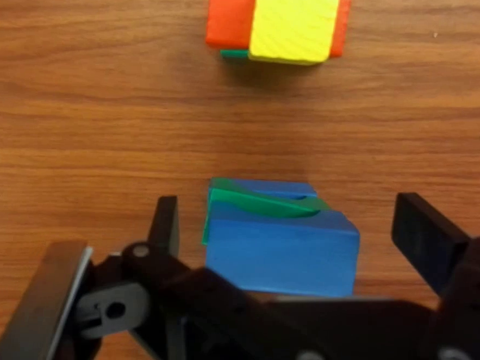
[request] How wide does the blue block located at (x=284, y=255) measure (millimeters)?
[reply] Approximately 28mm
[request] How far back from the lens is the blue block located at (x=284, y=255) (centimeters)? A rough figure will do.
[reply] Approximately 15cm
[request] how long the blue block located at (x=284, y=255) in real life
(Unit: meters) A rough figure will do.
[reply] Approximately 0.06m
